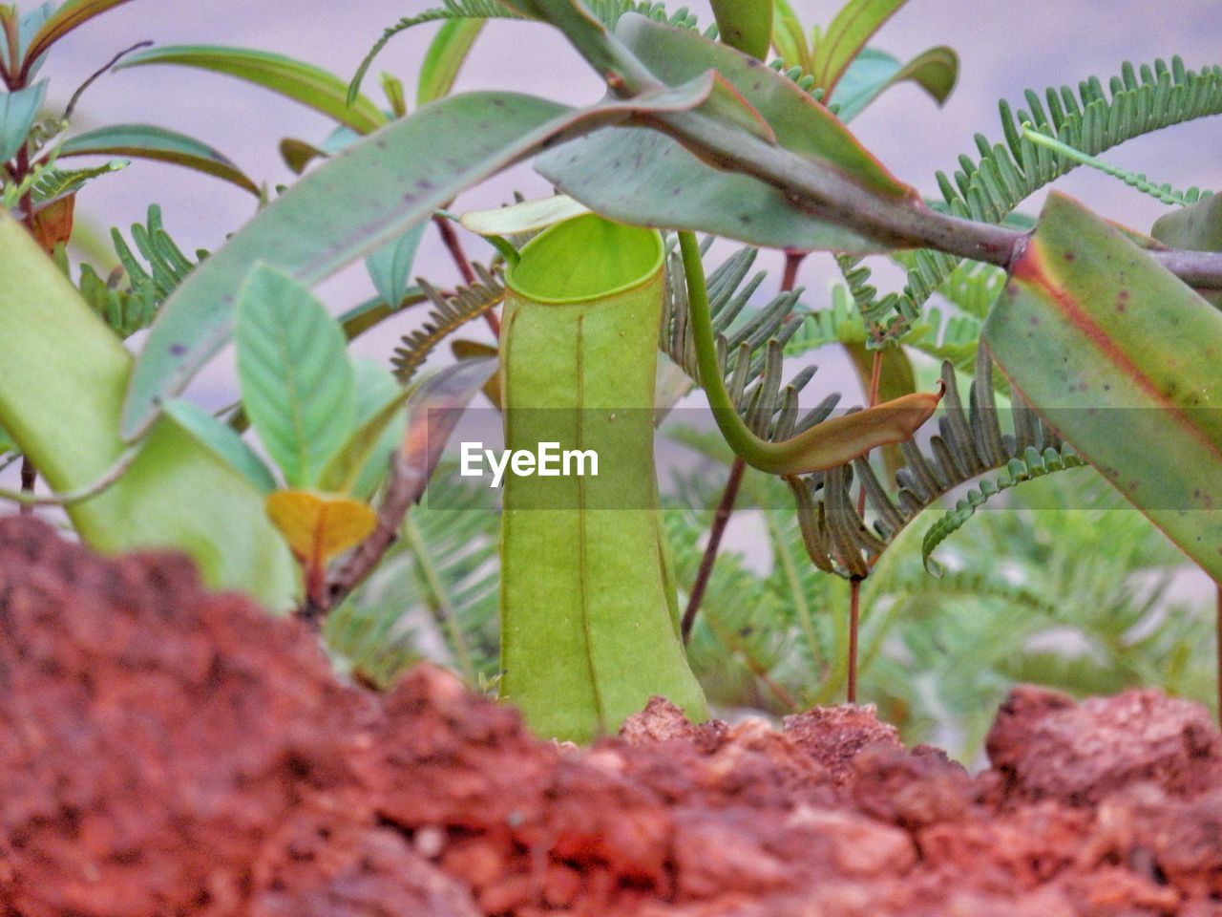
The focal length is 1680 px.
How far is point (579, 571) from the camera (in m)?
0.431
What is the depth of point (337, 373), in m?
0.314
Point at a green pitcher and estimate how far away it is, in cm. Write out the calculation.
Position in the image: (585, 515)
Endpoints: (581, 218), (589, 738)
Span in pixels = √((589 - 581)² + (738 - 218)²) = 520 px
True span ≈ 13.4 cm
Depth = focal length · true span / span in pixels = 1680 · 13.4 / 520 = 43.3 cm
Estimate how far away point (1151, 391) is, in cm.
39.3
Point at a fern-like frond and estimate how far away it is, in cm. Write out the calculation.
Position in the image: (925, 475)
Endpoints: (806, 541), (1035, 414)
Span in pixels = √((1035 - 806)² + (541 - 414)²) = 262 px
True span ≈ 7.4 cm
Depth = focal length · true span / span in pixels = 1680 · 7.4 / 262 = 47.5 cm
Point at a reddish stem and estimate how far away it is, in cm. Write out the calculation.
Position in the image: (858, 582)
Endpoints: (848, 699), (877, 350)
Span in pixels = √((877 - 848)² + (699 - 350)²) = 350 px
True span ≈ 10.2 cm
Depth = focal length · true span / span in pixels = 1680 · 10.2 / 350 = 49.0 cm
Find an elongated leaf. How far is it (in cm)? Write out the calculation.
Position in the image: (363, 217)
Endpoints: (123, 417), (705, 79)
Span in pixels = √((705 - 123)² + (417 - 79)²) = 673 px
True span ≈ 13.3 cm
Depth = focal length · true span / span in pixels = 1680 · 13.3 / 673 = 33.2 cm
